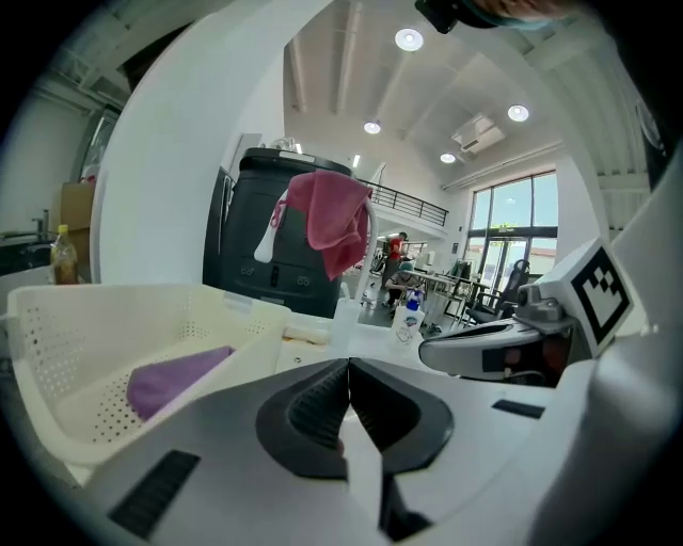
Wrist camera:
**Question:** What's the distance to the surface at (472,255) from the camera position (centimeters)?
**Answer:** 454.7 centimeters

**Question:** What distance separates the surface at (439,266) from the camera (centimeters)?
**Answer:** 552.0 centimeters

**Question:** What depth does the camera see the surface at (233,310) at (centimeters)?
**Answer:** 30.7 centimeters

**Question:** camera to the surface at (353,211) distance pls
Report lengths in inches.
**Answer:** 10.2 inches

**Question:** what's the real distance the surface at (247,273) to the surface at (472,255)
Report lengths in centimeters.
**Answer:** 617.1 centimeters

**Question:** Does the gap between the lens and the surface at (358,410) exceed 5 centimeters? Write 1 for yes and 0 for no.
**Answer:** 1

